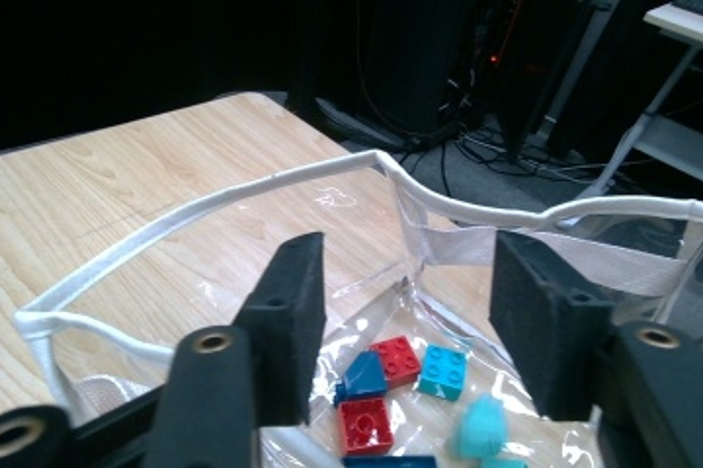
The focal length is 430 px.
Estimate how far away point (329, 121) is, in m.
1.759
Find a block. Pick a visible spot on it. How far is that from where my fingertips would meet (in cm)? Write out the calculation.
Where the fingertips would meet: at (407, 259), depth ≈ 11.2 cm
Block: at (399, 359), depth ≈ 32.0 cm
Ahead = object depth − fingertip depth = 32.0 − 11.2 = 20.8 cm
Right of the fingertips ≈ 1.0 cm
Down from the fingertips ≈ 8.8 cm
Total distance = √(ahead² + right² + down²) = √(20.8² + 1.0² + 8.8²) = 22.6 cm
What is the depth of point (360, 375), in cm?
29.6
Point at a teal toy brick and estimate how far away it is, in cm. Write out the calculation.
Position in the image: (442, 375)
Edge pixels: (437, 395), (449, 349)
Span in the image = √((449 − 437)² + (395 − 349)²) = 48 px
Physical span ≈ 3.4 cm
Depth = focal length × physical span ÷ span in the image = 430 × 3.4 ÷ 48 = 30.5 cm
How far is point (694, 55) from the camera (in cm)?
137.1
